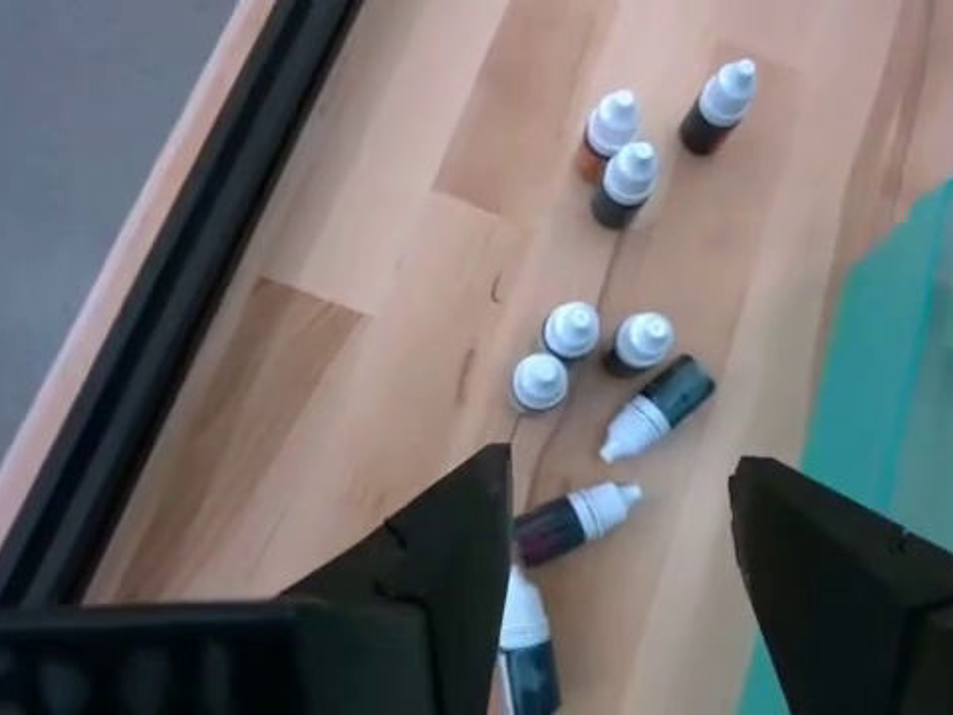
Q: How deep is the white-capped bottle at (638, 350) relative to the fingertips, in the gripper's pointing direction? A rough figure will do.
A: 10 cm
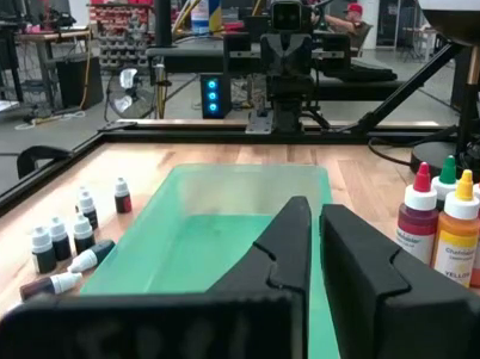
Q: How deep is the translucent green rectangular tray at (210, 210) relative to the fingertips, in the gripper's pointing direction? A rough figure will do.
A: 37 cm
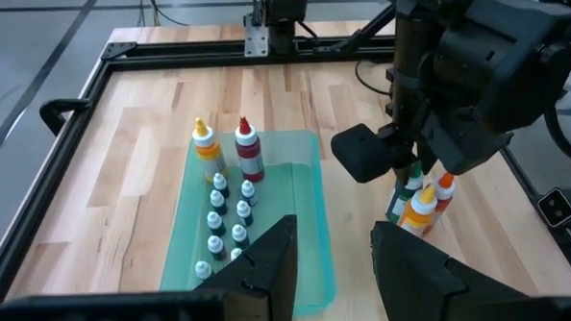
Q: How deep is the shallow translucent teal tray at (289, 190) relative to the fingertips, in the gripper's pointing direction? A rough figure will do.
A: 35 cm
